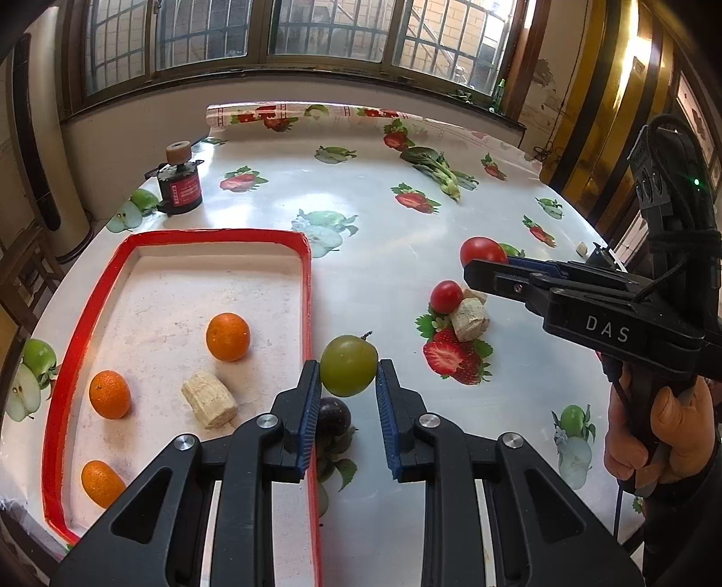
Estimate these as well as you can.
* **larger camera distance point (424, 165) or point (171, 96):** Point (171, 96)
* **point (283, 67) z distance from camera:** 96.6 cm
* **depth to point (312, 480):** 13.2 cm
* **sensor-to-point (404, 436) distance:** 7.4 cm
